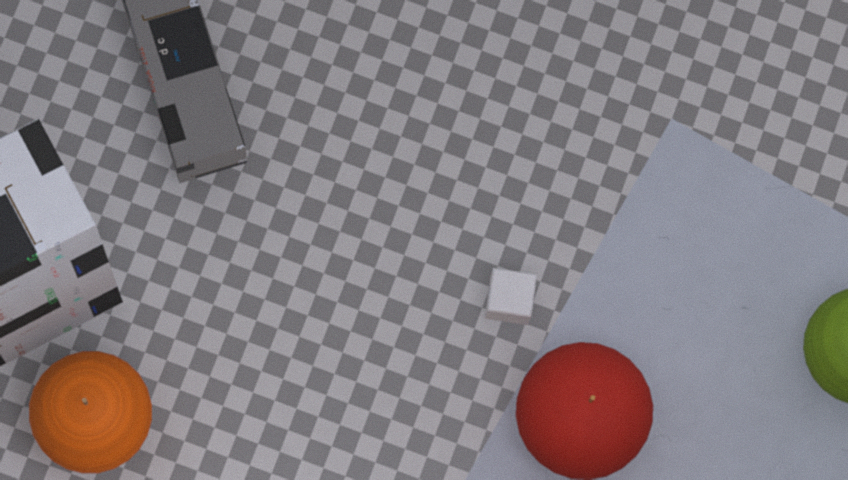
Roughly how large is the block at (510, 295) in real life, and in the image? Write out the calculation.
Actual size ≈ 2.9 cm
Edge pixels: (507, 321), (514, 271)
Size in the image = √((514 − 507)² + (321 − 271)²) = 50 px
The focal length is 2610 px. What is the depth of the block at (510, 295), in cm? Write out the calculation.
Distance from the camera = focal length × actual size ÷ size in the image = 2610 × 2.9 ÷ 50 = 151.4 cm
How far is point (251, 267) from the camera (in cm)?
151.5
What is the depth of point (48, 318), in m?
1.447
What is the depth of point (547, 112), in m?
1.543
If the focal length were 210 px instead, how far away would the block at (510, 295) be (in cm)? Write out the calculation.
Distance from the camera = focal length × actual size ÷ size in the image = 210 × 2.9 ÷ 50 = 12.2 cm
